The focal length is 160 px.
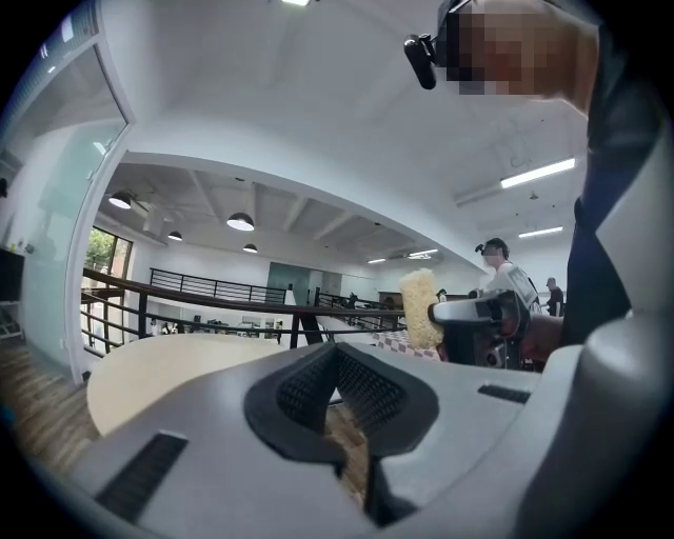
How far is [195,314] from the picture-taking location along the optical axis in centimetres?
483.6

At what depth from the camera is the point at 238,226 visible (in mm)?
2443

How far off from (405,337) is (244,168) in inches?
86.12

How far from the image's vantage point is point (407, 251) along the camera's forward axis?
19.759 ft

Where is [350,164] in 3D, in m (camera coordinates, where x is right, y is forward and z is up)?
(0.139, 1.522, 1.097)

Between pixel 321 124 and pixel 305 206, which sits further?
pixel 305 206

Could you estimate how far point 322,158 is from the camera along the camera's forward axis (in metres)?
1.36

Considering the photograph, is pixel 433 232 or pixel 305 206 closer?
pixel 433 232

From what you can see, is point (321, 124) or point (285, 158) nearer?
point (285, 158)

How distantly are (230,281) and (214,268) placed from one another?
0.72 m

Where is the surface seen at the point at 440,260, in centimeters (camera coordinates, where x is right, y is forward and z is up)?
(409.0, 564.8, 27.5)

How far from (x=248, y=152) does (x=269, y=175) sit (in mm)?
271

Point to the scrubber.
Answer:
[420,306]

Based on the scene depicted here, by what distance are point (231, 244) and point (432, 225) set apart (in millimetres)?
5946

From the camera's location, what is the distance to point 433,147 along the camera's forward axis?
188.2 cm

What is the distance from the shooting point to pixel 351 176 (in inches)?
59.28

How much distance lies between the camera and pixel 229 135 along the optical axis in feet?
3.06

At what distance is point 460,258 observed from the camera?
2.88 m
